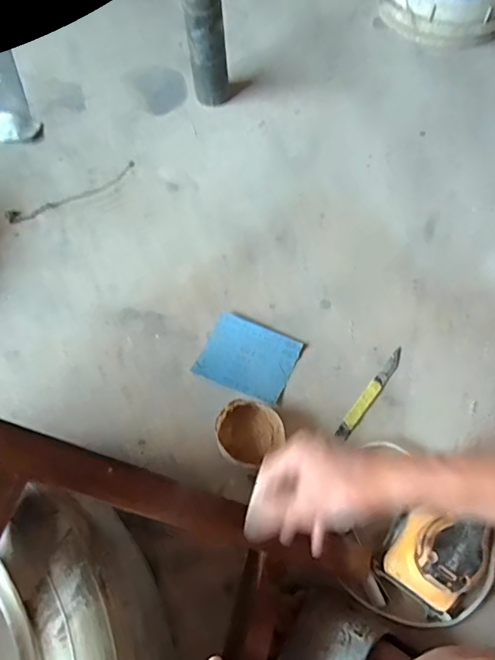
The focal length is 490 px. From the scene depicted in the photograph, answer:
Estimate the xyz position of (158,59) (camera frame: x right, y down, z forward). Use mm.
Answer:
(-186, -569, 1070)

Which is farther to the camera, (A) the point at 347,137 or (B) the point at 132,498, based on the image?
(A) the point at 347,137

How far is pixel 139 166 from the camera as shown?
928 mm

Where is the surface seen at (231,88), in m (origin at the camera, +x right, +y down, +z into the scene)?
(-0.031, -0.476, 0.990)

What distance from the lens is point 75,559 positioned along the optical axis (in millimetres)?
431

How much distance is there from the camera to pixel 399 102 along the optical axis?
98.0cm

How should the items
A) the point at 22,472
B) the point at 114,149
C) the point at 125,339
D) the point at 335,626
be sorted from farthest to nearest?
the point at 114,149
the point at 125,339
the point at 335,626
the point at 22,472

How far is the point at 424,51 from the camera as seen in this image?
3.449ft

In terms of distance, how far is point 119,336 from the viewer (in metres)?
0.766

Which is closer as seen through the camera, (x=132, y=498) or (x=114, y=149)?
(x=132, y=498)

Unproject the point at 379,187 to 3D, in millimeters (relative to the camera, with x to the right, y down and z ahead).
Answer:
(239, -256, 884)

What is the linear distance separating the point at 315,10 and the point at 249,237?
61.2cm

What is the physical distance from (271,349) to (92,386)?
27.1 cm

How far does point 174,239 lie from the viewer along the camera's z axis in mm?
853

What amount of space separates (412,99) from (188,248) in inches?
22.07

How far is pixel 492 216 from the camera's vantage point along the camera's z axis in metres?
0.844

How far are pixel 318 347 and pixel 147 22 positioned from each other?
0.851m

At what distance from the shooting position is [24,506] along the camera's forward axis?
456mm

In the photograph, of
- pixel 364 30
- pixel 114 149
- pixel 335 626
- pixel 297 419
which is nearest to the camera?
pixel 335 626

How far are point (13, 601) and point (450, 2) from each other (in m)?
1.208

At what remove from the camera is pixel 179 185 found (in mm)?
905

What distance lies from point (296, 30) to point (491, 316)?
752mm

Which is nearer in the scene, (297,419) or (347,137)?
(297,419)
